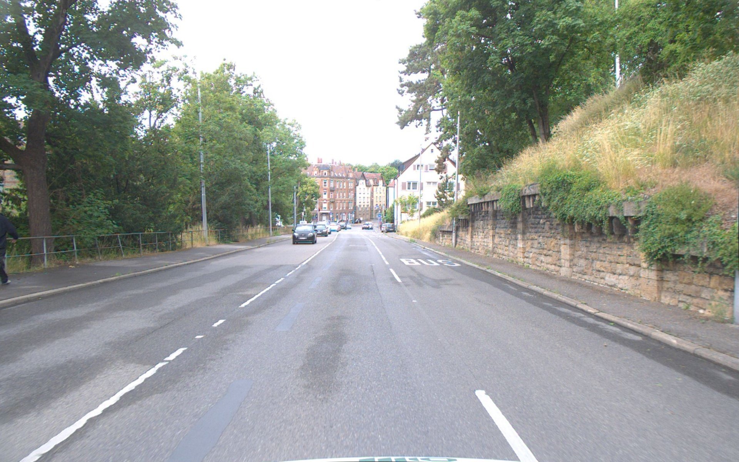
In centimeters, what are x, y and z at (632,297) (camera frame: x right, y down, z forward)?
(515, 134, 1245)

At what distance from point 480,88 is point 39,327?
25.0 metres

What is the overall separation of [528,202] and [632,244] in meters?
7.92

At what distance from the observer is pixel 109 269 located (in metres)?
18.6

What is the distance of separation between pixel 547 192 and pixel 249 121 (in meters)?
38.7

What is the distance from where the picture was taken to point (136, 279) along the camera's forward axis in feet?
55.2

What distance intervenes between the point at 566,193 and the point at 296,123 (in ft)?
213

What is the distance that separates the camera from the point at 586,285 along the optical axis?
48.5 feet

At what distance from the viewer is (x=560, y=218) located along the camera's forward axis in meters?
17.5

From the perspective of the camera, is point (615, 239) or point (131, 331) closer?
point (131, 331)

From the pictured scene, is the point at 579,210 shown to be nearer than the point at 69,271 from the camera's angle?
Yes

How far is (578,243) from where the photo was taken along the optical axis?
1694 cm

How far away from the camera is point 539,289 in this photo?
15.1 metres

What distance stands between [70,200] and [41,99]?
26.9ft

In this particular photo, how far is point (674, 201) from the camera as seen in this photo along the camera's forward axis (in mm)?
10936

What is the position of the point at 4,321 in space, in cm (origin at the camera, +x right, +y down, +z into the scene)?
(-576, 140, 965)

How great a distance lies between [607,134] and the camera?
17.5m

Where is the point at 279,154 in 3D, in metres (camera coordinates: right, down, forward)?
(-11.28, -8.16, 72.66)

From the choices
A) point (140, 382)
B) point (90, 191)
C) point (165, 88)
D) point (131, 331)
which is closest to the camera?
point (140, 382)

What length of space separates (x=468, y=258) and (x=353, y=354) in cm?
1913

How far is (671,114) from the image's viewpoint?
640 inches

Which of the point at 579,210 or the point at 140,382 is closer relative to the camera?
the point at 140,382

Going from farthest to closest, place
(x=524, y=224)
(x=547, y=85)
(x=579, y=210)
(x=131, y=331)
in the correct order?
(x=547, y=85) > (x=524, y=224) > (x=579, y=210) > (x=131, y=331)
